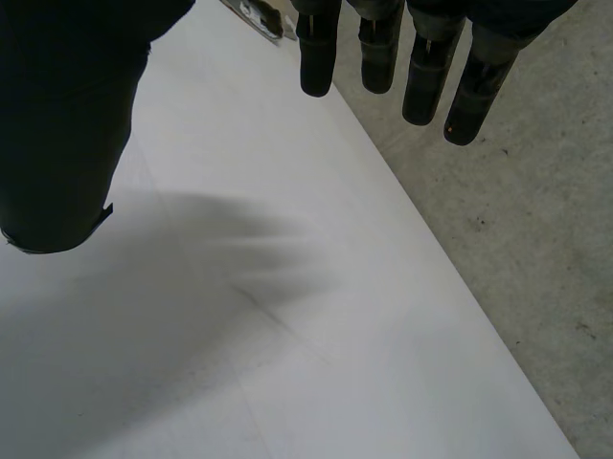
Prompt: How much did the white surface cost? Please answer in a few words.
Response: The photo cannot show that.

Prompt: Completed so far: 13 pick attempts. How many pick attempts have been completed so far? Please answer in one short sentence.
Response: So far, 13 pick attempts have been completed.

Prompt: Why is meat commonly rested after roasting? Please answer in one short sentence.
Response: Resting helps the meat retain its juices when it is carved.

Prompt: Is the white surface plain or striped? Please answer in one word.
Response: Plain

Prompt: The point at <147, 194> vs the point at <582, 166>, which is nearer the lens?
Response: The point at <147, 194>.

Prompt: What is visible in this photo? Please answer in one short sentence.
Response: The photo shows a black robotic hand, a white surface with a shadow on it, a grey floor and a partly visible object at the top edge.

